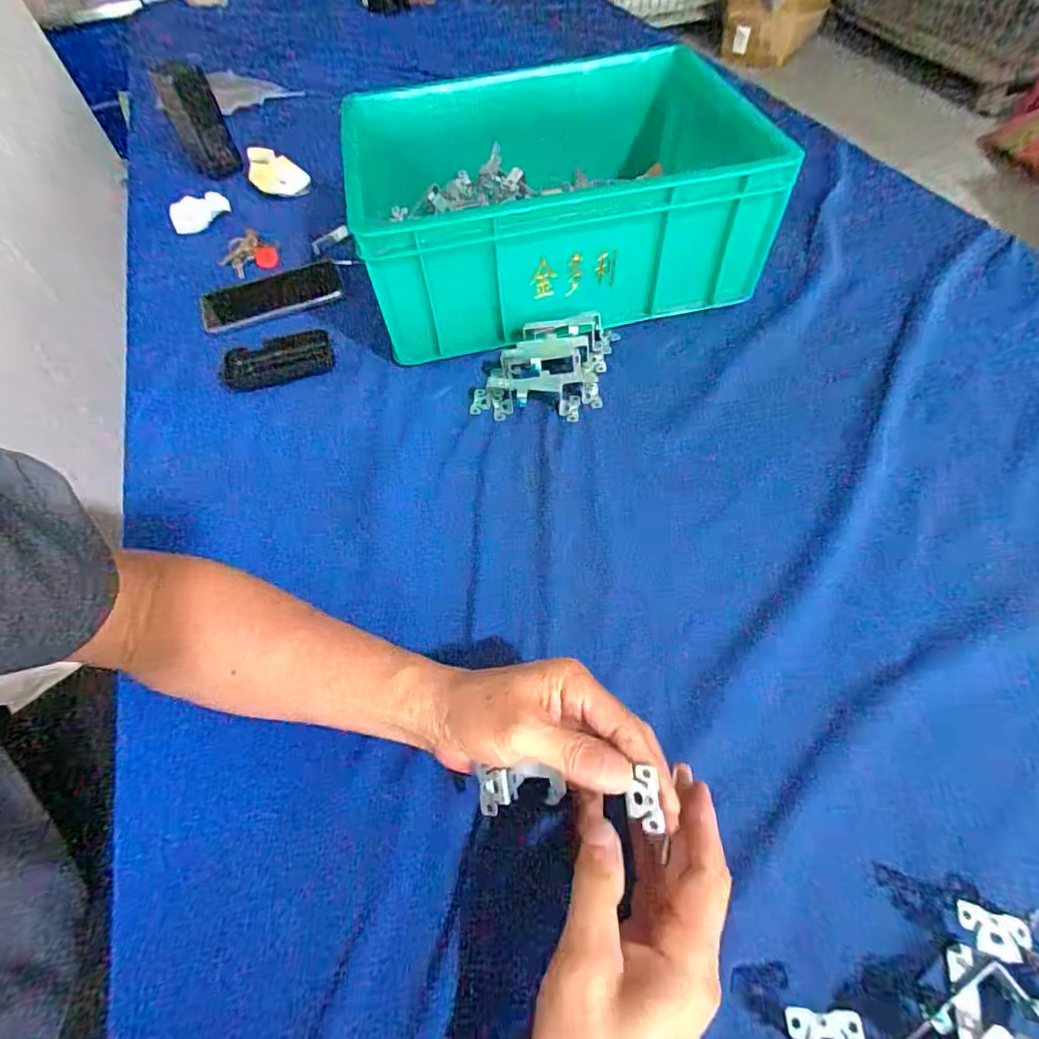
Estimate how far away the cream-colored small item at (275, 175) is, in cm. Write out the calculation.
Opposite edges: (246, 156), (310, 185)
Physical span: about 10.1 cm
Span in pixels = sqrt((310 - 246)^2 + (185 - 156)^2) = 70 px
Focal length: about 530 px
Depth = focal length * physical span / span in pixels = 530 * 10.1 / 70 = 76.5 cm
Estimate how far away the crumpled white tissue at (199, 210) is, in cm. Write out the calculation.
Opposite edges: (172, 225), (227, 198)
Physical span: about 8.4 cm
Span in pixels = sqrt((227 - 172)^2 + (225 - 198)^2) = 61 px
Depth = focal length * physical span / span in pixels = 530 * 8.4 / 61 = 73.0 cm
